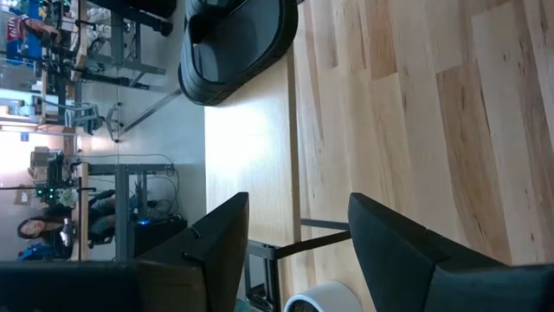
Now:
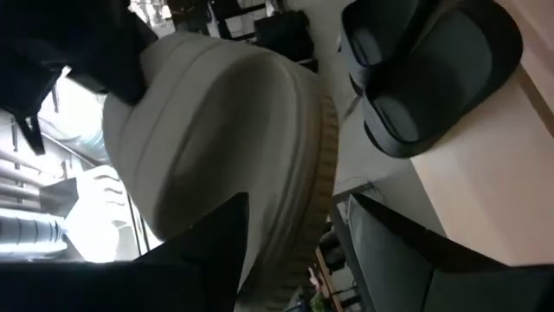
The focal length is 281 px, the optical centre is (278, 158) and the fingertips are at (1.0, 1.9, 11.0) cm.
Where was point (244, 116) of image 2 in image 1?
out of view
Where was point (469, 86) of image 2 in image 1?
[261, 46]
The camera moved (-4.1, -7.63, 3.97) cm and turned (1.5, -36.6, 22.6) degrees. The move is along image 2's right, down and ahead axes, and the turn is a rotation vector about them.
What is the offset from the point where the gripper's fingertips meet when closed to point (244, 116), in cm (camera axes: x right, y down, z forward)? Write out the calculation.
Same point in image 1: out of view, so can't triangulate
Depth by eye ≈ 13.4 cm
Right of the camera = (x - centre x) × depth / focal length = (244 - 278) × 13.4 / 281 = -1.6 cm
Down from the camera = (y - centre y) × depth / focal length = (116 - 158) × 13.4 / 281 = -2.0 cm
Offset = (right, down, depth) - fingertips = (-1.6, -2.0, 13.4) - (1.0, 1.9, 11.0) = (-2.6, -3.9, 2.4) cm
Would closing now pinch that exact spot? no
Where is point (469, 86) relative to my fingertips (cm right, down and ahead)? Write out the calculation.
Same point in image 1: (261, 46)
Lens distortion: small
With the camera's turn undone = (261, 46) rotated by (-1.5, 36.6, -22.6) degrees = (404, 19)
Disparity in y = 19 - 86 = -67 px
Pixels from centre = 19 - 158 = -139 px
Depth = (focal length × move down - pixels from centre × move ahead) / disparity = (281 × (-7.63) - (-139) × 3.97) / (-67) = (-2144.03 - (-551.83)) / (-67) = -1592.2 / (-67) = 23.8 cm
Right of the camera ≈ 16.4 cm
Down from the camera ≈ -6.2 cm
Offset = (right, down, depth) - fingertips = (16.4, -6.2, 23.8) - (1.0, 1.9, 11.0) = (15.4, -8.1, 12.8) cm
Would closing now pinch that exact spot? no
